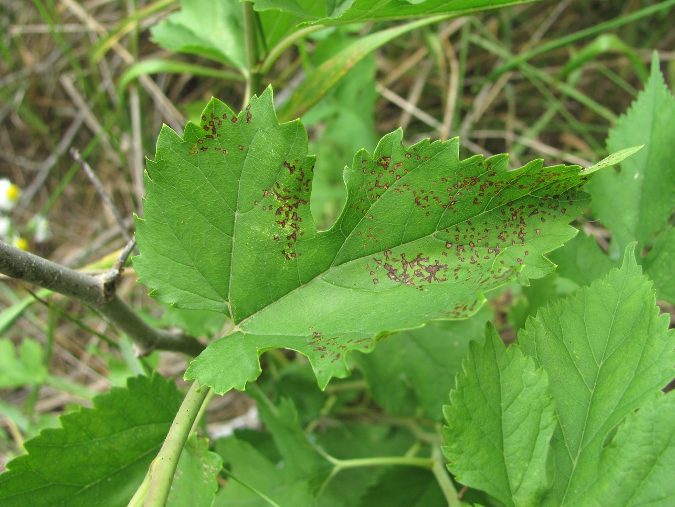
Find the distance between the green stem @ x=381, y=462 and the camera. 20.1 centimeters
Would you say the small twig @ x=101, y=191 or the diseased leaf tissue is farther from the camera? The small twig
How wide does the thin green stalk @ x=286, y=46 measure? 0.3 centimeters
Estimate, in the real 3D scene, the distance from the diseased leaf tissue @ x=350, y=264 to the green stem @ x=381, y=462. 6.5 centimeters
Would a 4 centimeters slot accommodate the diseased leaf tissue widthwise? Nope
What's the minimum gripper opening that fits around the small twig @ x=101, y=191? 0.2 centimeters
